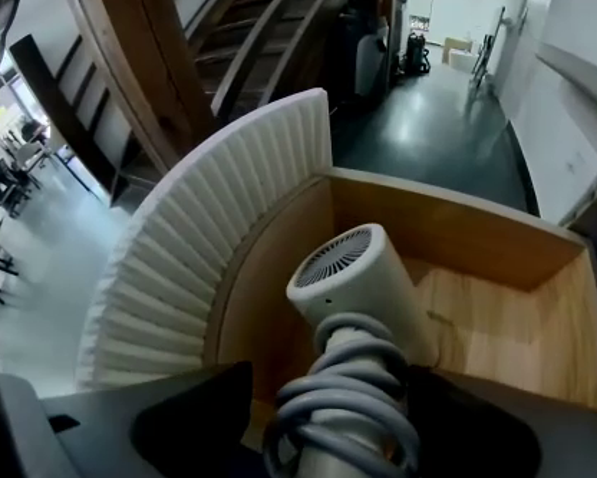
which one is more distant pixel (521, 180) or pixel (475, 251)
Reply in plain English. Of pixel (521, 180) and pixel (475, 251), the one farther from the camera is pixel (521, 180).
Pixel (313, 58) — depth? Reply in plain English. The depth at pixel (313, 58) is 40.3 in.
How much distance separates the camera from pixel (221, 355)? Reply in plain English. Pixel (221, 355) lies at roughly 5.1 in from the camera.
For this image, is the camera closer to pixel (151, 213) or not, when compared with pixel (393, 99)? Write 1 for yes and 0 for no. 1
What's the distance from my viewpoint to pixel (292, 82)? Reply in plain English. The depth of pixel (292, 82) is 38.4 in.
Measure pixel (151, 213) to pixel (393, 99), straight line. Reply in plain English. Going straight from pixel (151, 213) to pixel (393, 99) covers 102.7 in.
